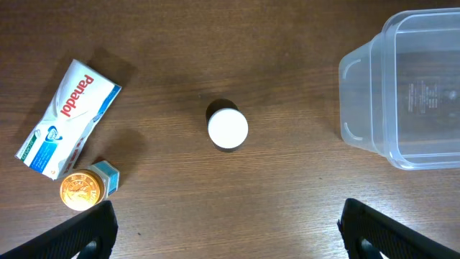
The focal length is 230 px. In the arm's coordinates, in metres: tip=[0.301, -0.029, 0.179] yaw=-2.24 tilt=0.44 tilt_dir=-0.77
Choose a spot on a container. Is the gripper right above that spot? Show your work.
Container: pixel (419, 97)
Where the gripper would land: (222, 154)
Offset right in the picture ≈ 0.252 m
Offset up in the picture ≈ 0.075 m
Picture right, in the arm's axes = (cos(yaw), sin(yaw)) = (cos(-2.24), sin(-2.24)) = (-0.620, -0.784)
Picture up, in the arm's axes = (-sin(yaw), cos(yaw)) = (0.784, -0.620)
Move = offset right × picture right + offset up × picture up = 0.252 × (-0.620, -0.784) + 0.075 × (0.784, -0.620) = (-0.097, -0.244) m
Target = tip + move = (0.301, -0.029) + (-0.097, -0.244) = (0.204, -0.273) m
Length of the move = √((-0.097)² + (-0.244)²) = 0.263 m
Lined up (within 0.02 m)? 0.263 ≥ 0.02, so no
